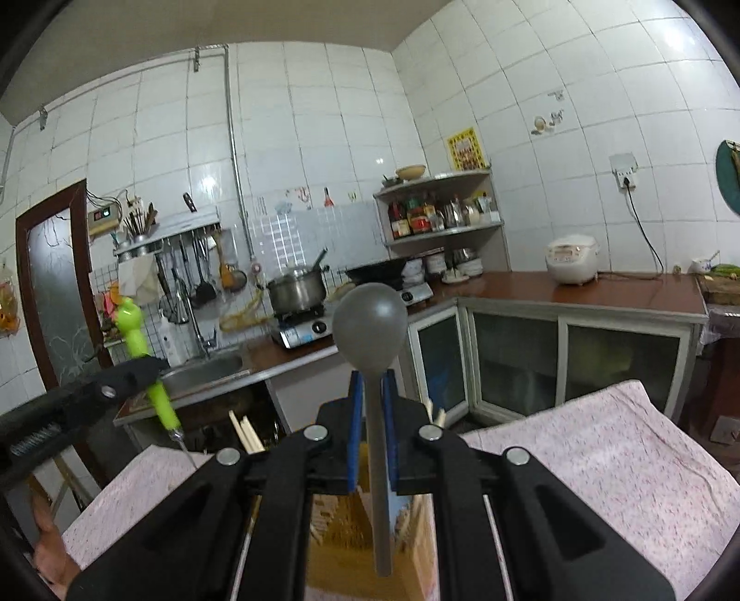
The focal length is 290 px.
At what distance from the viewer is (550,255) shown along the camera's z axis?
1038 mm

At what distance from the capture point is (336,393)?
3.601ft

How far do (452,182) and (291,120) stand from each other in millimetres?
1074

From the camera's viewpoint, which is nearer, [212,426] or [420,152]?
[212,426]

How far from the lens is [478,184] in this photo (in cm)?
158.7

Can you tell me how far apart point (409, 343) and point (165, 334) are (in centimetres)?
116.6

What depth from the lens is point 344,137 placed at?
1.604m

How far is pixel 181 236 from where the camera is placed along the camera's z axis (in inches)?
44.25

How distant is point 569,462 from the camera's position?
0.890 feet

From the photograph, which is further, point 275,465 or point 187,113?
point 187,113

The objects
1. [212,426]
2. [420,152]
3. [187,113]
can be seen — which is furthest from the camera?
[420,152]

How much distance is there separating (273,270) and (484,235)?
1313 millimetres

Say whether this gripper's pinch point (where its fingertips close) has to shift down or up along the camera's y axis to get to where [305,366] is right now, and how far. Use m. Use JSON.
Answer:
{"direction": "down", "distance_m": 0.197}

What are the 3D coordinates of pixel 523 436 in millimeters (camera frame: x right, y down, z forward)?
(236, 204, 358)

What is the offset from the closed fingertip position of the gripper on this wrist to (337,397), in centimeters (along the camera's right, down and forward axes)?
(-13.5, 34.1, 97.3)

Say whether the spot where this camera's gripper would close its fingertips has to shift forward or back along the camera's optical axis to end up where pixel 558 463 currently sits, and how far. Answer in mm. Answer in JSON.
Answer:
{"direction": "forward", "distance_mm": 149}

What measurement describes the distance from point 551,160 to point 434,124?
0.933m

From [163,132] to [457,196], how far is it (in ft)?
5.988

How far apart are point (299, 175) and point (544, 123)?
1413 millimetres

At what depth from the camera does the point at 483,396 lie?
137.3 cm

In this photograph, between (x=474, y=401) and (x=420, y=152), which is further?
(x=420, y=152)

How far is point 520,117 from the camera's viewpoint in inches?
46.59

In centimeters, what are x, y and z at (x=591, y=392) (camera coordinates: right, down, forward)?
(84.8, 34.2, 80.9)

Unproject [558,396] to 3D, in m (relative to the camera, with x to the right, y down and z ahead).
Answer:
(0.755, 0.374, 0.916)

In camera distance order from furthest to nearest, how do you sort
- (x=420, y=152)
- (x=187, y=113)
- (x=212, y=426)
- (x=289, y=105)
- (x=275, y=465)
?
(x=420, y=152)
(x=289, y=105)
(x=187, y=113)
(x=212, y=426)
(x=275, y=465)

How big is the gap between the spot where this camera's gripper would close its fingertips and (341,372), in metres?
1.012

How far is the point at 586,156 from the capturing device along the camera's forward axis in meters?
0.962
